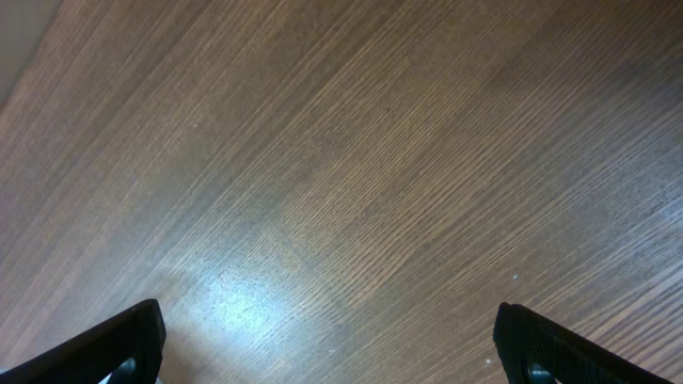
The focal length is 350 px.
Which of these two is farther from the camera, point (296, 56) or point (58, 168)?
point (58, 168)

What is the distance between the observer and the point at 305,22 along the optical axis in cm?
27.2

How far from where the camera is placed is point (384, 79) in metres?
0.26

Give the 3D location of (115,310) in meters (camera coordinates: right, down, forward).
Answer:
(-0.220, 0.119, 0.339)

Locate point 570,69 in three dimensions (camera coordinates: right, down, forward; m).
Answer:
(0.155, -0.081, 0.230)

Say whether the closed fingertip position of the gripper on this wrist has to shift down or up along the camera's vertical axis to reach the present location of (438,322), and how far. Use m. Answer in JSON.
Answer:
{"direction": "down", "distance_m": 0.066}

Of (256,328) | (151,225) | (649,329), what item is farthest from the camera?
(151,225)

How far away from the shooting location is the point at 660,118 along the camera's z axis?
21.9 centimetres

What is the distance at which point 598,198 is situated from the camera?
23.1cm

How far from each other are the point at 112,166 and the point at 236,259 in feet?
0.50

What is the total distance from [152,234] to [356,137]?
0.21 metres

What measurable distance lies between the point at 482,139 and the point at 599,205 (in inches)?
3.45

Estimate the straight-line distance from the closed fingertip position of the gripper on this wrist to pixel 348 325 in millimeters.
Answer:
200

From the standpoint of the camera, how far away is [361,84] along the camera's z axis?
0.27m

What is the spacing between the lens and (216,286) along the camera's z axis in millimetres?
309

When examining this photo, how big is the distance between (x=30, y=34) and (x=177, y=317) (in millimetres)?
312

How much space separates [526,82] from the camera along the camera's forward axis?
237mm

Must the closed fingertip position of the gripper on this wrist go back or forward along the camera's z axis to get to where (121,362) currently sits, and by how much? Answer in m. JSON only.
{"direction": "back", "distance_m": 0.019}

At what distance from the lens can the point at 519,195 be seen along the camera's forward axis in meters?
0.24

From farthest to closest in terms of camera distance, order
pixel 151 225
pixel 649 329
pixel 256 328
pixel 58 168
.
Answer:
pixel 58 168
pixel 151 225
pixel 256 328
pixel 649 329

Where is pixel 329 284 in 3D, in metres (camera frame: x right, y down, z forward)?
(-0.007, 0.076, 0.282)

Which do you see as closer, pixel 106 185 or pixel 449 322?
pixel 449 322

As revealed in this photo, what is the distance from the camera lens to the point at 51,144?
344 millimetres

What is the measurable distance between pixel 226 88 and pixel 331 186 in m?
0.12

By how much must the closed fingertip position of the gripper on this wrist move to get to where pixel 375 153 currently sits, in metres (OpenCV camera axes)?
(0.028, -0.064, 0.171)

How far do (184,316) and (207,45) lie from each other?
244mm
